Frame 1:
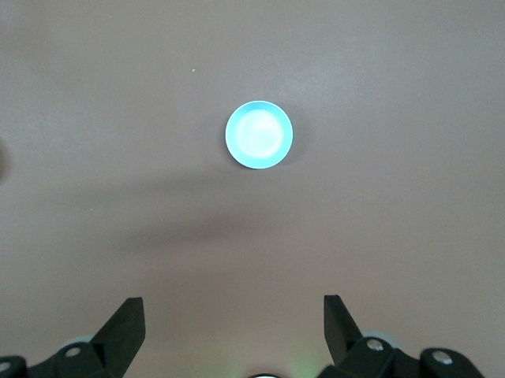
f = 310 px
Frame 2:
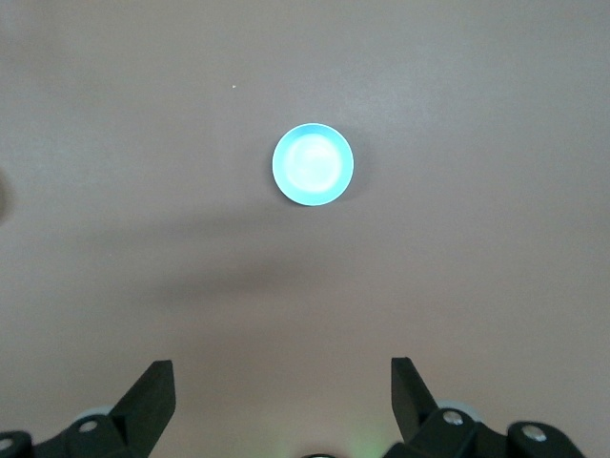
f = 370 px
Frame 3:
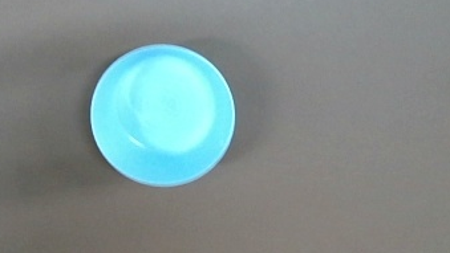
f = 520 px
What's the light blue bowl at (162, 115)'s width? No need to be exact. 13 cm
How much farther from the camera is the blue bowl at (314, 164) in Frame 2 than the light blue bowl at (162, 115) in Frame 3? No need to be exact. 11 cm
